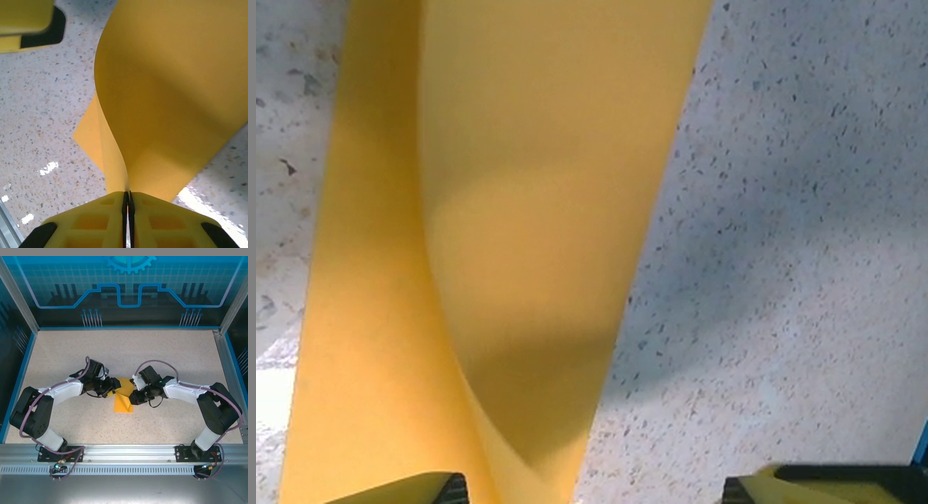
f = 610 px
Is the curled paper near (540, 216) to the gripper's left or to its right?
left
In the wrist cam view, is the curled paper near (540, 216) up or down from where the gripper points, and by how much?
16 millimetres up
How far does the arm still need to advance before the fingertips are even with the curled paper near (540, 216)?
79 millimetres
